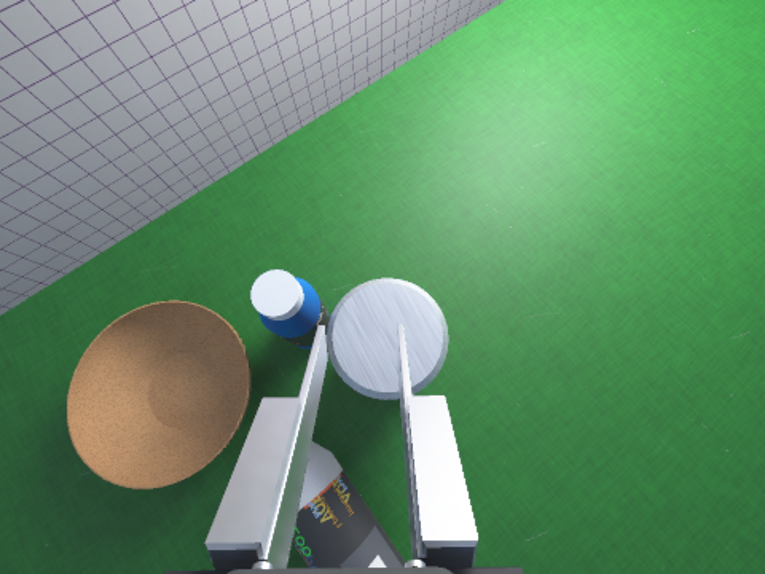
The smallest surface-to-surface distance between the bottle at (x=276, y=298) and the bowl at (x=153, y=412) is 27 millimeters.
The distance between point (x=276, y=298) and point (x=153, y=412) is 180 millimeters.
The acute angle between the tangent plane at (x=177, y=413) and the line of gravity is 90 degrees.
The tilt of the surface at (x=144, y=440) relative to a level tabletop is 35 degrees.
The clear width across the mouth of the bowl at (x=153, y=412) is 134 millimeters.
